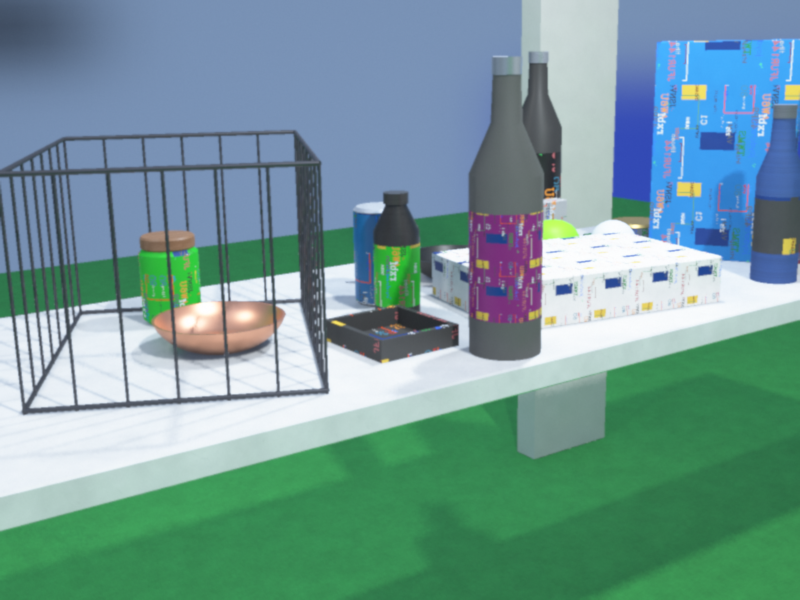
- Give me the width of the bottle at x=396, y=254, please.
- approximately 5.4 centimetres
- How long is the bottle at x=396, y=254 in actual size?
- approximately 13.2 centimetres
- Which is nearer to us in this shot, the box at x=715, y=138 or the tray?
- the tray
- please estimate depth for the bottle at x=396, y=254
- approximately 118.0 centimetres
